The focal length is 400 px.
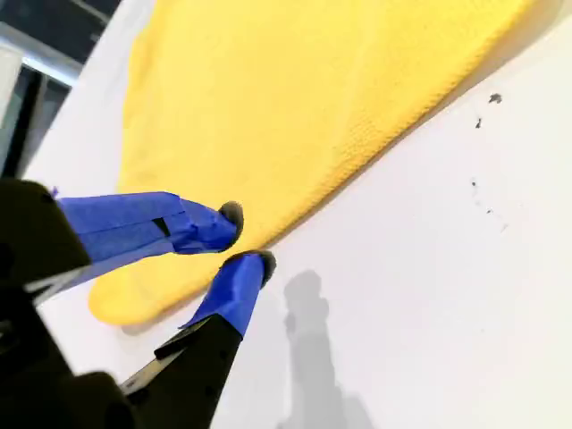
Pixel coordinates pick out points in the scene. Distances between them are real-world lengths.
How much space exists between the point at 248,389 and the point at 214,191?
101 mm

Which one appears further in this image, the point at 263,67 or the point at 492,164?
the point at 263,67

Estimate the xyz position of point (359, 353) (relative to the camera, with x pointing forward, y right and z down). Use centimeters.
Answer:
(13.7, 2.4, 4.7)

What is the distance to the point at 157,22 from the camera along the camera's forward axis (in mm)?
331

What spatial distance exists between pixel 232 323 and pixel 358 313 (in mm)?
55

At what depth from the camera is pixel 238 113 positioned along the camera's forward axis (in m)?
0.219

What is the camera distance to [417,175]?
13.9 centimetres

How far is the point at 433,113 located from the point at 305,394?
11.0 centimetres

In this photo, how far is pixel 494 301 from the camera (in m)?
0.112

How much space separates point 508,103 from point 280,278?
10.5cm

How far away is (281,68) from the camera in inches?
7.88

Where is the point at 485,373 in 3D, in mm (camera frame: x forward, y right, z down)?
(109, 53, 43)

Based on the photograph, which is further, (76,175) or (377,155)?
(76,175)

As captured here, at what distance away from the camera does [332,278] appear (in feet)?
0.500

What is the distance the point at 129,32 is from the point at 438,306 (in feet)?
1.323

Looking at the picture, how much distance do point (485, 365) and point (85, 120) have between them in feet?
1.465

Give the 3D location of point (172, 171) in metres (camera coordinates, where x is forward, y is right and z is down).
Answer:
(0.257, -0.074, -0.027)

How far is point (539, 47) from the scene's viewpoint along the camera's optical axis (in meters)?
0.122

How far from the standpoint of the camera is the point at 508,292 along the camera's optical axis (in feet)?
0.362

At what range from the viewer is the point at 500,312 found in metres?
0.111

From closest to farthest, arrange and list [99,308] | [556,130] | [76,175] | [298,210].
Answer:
[556,130]
[298,210]
[99,308]
[76,175]

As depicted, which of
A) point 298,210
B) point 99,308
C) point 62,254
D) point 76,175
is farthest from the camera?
point 76,175
